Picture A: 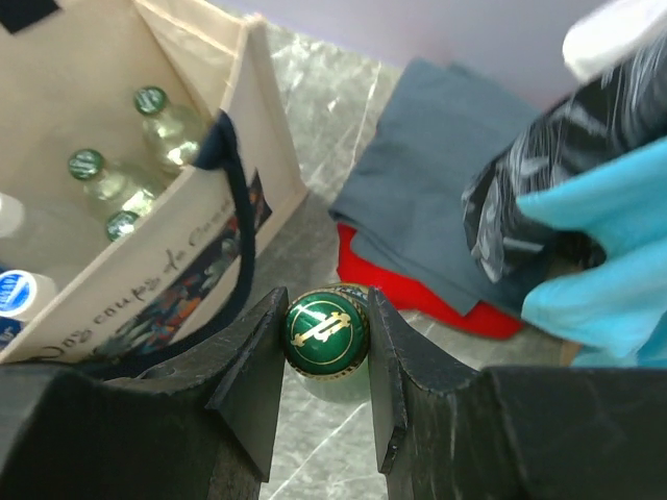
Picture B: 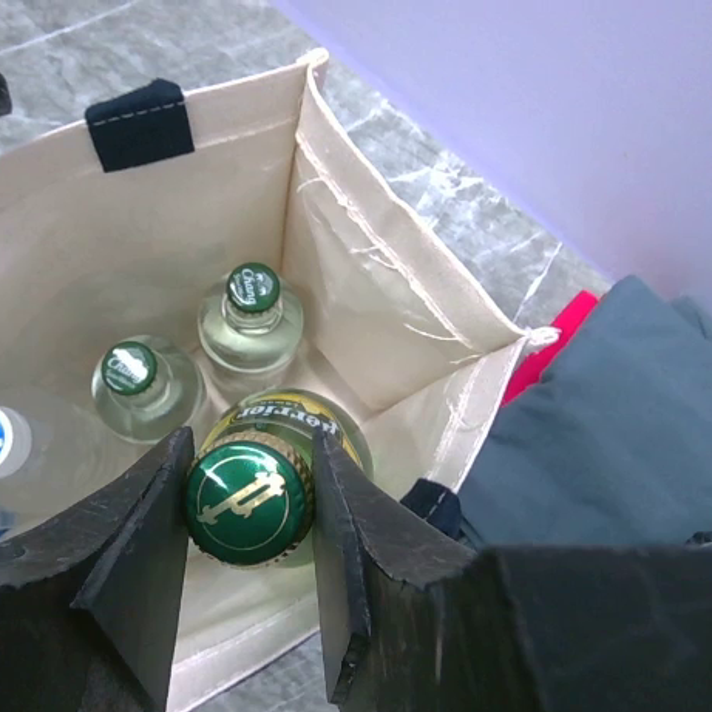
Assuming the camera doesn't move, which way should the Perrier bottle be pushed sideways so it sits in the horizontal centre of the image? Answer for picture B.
right
